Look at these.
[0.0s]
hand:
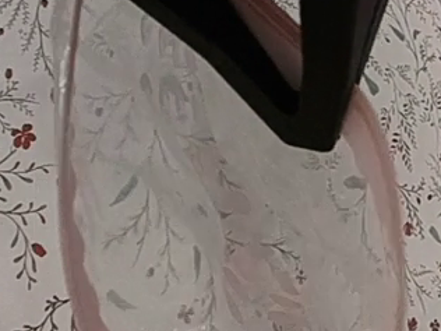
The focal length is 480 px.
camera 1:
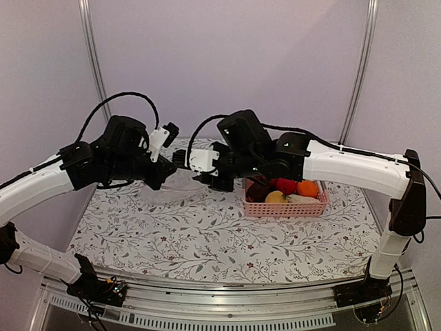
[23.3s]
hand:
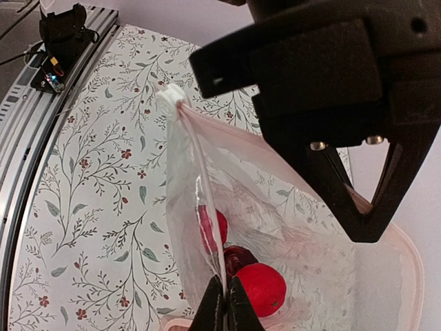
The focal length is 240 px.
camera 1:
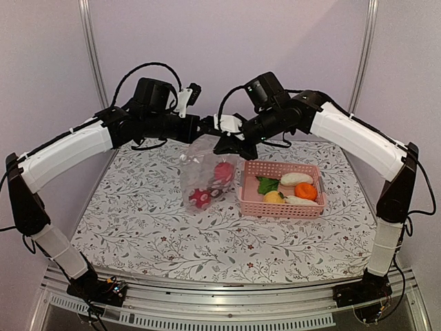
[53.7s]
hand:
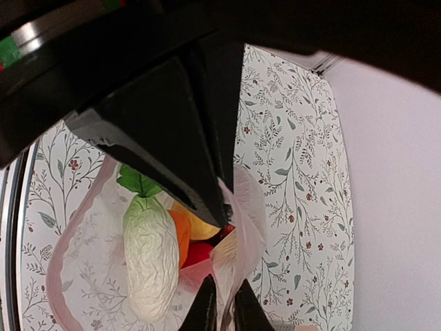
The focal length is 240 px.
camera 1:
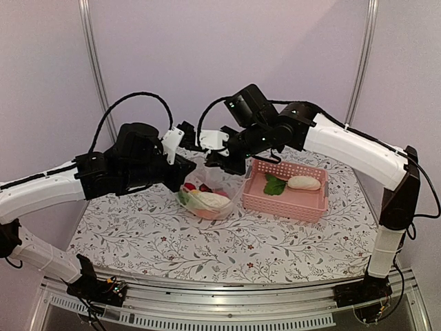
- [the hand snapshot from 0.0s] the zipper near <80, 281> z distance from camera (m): 0.324
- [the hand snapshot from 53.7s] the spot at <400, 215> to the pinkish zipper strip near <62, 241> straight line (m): 0.668
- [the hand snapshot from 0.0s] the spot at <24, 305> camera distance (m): 0.301
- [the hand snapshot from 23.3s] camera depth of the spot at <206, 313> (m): 0.064
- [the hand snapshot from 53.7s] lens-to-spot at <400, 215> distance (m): 0.433
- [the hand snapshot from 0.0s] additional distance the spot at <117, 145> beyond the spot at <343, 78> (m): 0.278
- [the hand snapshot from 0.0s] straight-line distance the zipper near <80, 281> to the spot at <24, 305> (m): 0.044
